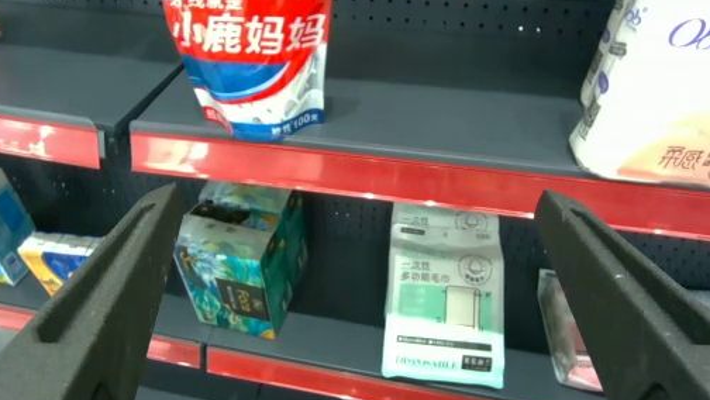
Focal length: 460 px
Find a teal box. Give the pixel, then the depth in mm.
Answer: (241, 258), 562 mm
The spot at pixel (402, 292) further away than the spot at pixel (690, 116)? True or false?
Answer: True.
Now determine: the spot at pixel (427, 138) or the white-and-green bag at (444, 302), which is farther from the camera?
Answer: The white-and-green bag at (444, 302).
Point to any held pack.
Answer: No held pack in view.
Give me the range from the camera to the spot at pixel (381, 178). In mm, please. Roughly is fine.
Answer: 408 mm.
